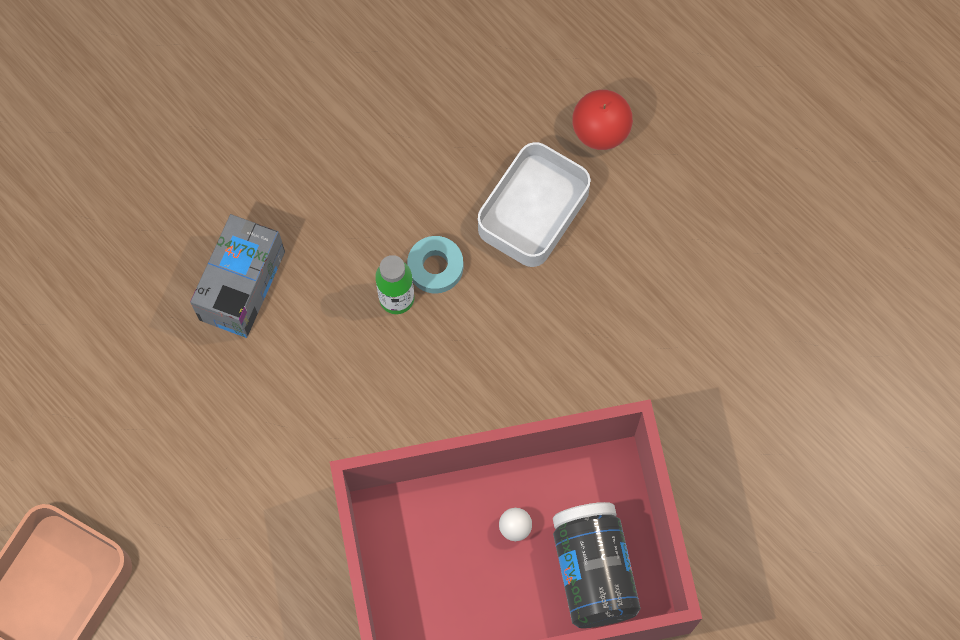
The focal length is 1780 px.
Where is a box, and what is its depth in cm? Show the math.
Location: (238, 276)
Edge pixels: (215, 326), (260, 225)
Span in pixels = √((260 − 215)² + (326 − 225)²) = 111 px
Actual span ≈ 13.8 cm
Depth = focal length × actual span ÷ span in pixels = 1780 × 13.8 ÷ 111 = 221.3 cm
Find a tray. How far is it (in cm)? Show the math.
Location: (533, 204)
Edge pixels: (501, 251), (564, 157)
Span in pixels = √((564 − 501)² + (251 − 157)²) = 113 px
Actual span ≈ 15.1 cm
Depth = focal length × actual span ÷ span in pixels = 1780 × 15.1 ÷ 113 = 237.9 cm
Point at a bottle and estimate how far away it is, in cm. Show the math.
Location: (394, 285)
Edge pixels: (377, 287), (412, 281)
Span in pixels = √((412 − 377)² + (287 − 281)²) = 36 px
Actual span ≈ 4.4 cm
Depth = focal length × actual span ÷ span in pixels = 1780 × 4.4 ÷ 36 = 217.6 cm
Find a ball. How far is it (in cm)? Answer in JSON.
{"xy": [515, 524], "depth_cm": 211.2}
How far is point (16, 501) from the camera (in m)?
2.166
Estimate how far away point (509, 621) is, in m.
2.116
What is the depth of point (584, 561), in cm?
205.9
